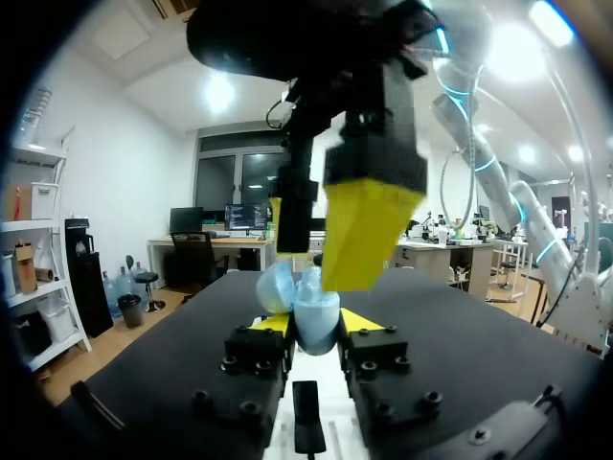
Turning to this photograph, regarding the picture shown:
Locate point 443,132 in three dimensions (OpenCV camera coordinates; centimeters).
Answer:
(196.3, -155.3, 233.2)

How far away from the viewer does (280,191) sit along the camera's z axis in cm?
10.1

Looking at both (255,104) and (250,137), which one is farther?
(250,137)

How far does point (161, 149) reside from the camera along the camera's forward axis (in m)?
1.985

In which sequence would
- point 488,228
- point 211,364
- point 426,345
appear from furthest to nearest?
point 488,228 > point 426,345 > point 211,364

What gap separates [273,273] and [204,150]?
3.487 metres

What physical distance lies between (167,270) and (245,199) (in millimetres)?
1563

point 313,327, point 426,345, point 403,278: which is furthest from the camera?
point 403,278

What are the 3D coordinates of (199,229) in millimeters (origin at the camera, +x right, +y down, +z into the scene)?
(-1421, -59, 2186)

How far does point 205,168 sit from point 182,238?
1726mm

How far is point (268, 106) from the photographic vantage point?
7.373ft

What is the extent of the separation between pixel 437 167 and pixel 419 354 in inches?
127.21

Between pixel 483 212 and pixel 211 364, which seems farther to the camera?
pixel 483 212

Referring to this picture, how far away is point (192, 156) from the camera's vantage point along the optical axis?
8.919ft

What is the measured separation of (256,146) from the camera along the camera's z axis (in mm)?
2790

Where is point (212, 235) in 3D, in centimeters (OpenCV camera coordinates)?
(-120.3, 1.1, 213.2)

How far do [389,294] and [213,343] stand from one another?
1.279ft

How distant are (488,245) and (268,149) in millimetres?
3097

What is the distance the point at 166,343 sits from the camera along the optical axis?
0.664ft

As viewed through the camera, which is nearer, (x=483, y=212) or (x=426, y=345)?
(x=426, y=345)

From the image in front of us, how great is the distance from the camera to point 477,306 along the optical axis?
1.016 ft

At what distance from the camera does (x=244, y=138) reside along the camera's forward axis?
2.768m

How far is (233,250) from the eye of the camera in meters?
2.119
